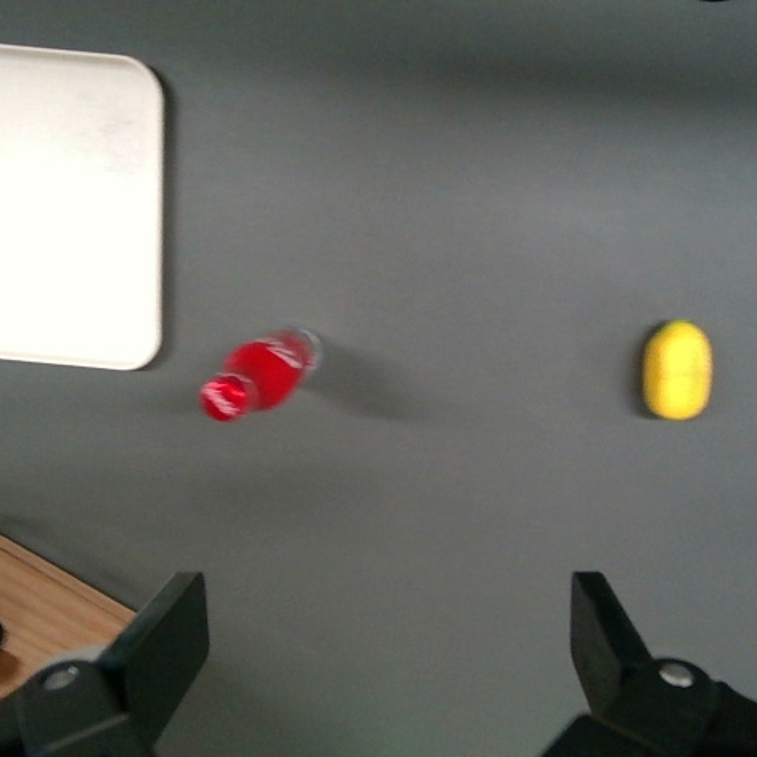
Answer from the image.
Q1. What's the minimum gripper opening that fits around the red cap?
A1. 30 millimetres

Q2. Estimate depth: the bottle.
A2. 444 millimetres

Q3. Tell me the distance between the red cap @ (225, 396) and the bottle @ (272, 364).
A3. 64 millimetres

